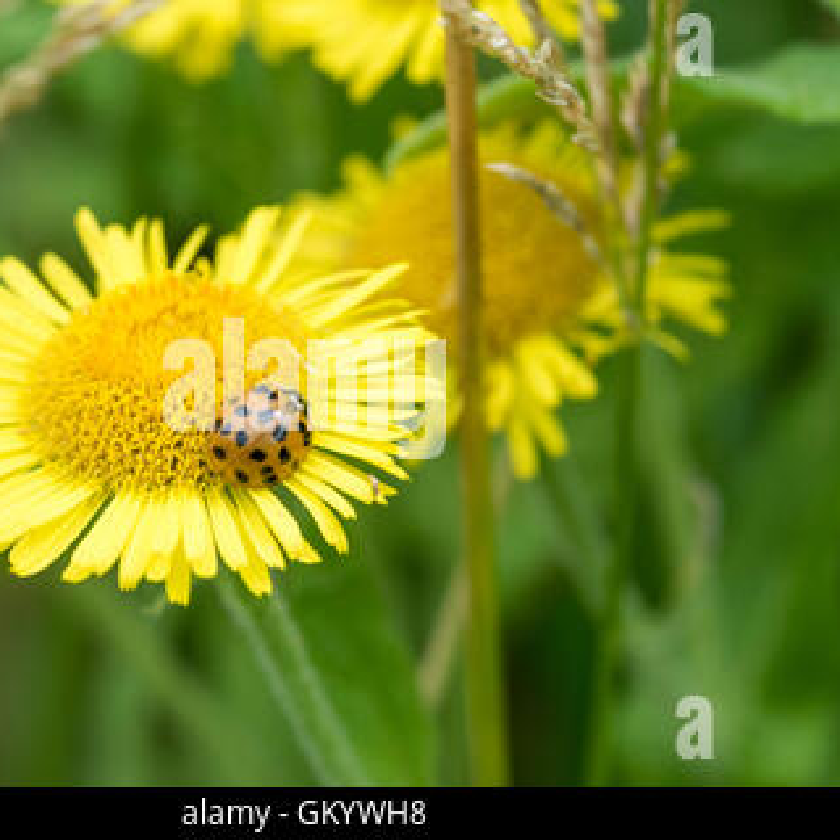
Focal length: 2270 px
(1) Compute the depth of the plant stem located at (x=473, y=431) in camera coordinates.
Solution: About 5.4 inches
